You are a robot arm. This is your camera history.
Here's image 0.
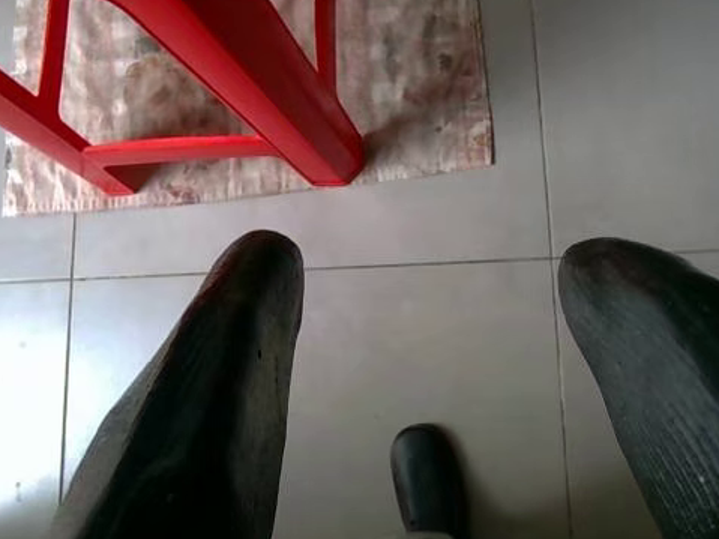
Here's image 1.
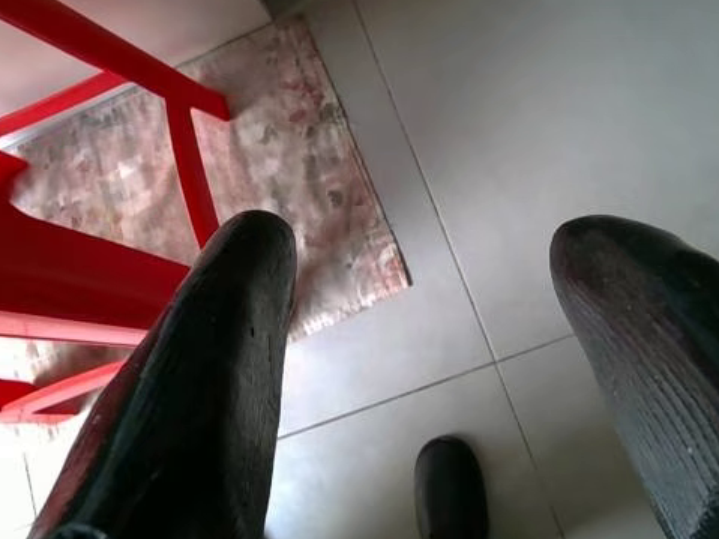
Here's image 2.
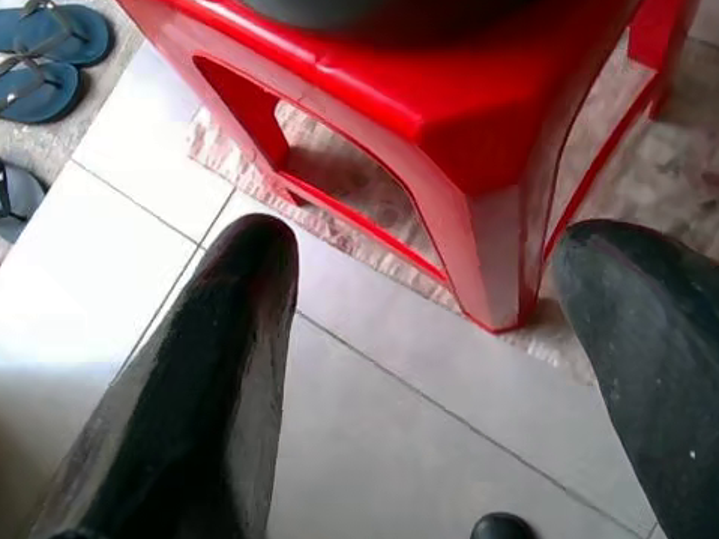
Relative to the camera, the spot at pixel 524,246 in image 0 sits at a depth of 665 millimeters.
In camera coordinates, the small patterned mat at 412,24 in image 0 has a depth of 707 millimeters.
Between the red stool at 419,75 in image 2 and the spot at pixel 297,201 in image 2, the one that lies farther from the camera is the spot at pixel 297,201 in image 2.
